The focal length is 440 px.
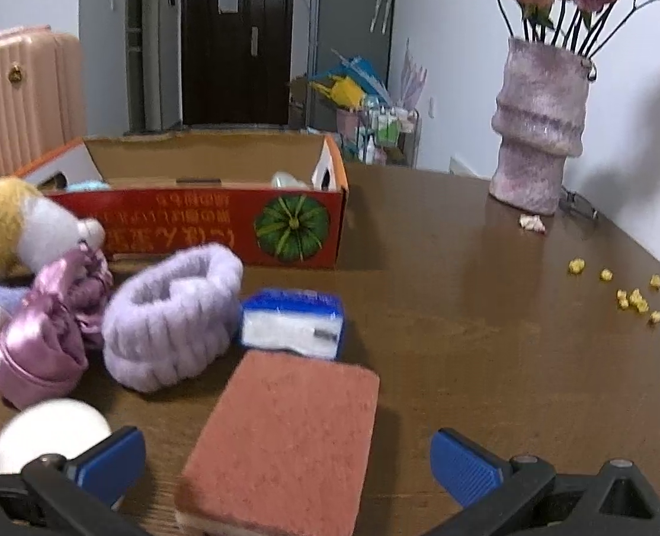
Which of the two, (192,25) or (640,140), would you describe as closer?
(640,140)

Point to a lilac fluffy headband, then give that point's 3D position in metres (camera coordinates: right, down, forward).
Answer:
[170, 315], at (-0.079, 0.023, 0.209)

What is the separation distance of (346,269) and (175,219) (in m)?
0.147

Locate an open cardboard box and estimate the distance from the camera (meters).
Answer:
(223,232), 0.342 meters

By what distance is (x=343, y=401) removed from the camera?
0.634 ft

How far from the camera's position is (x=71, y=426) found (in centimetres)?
15.9

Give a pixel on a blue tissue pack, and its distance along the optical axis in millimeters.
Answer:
[294, 324], 219 millimeters

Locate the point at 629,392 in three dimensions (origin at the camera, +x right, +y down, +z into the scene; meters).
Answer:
(0.224, 0.081, 0.261)

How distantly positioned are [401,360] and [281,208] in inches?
5.76

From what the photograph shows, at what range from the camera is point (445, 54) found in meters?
1.638

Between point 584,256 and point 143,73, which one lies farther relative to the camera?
point 143,73

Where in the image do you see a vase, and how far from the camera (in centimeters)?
[537, 131], 51.9 centimeters

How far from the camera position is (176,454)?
0.192 meters

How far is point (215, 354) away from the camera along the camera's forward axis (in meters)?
0.244

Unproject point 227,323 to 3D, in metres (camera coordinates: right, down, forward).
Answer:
(-0.058, 0.031, 0.243)

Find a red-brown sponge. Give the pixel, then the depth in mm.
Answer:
(288, 445), 167 mm

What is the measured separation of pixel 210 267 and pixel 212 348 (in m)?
0.052

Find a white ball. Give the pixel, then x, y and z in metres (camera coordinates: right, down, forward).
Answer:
(51,433), at (-0.120, 0.069, 0.153)

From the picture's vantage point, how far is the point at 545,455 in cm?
21.0

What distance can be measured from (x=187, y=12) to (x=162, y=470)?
5.001 m

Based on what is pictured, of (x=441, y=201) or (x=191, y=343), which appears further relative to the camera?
(x=441, y=201)

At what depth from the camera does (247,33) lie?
13.809 ft

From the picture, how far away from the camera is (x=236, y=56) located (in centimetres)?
432.2
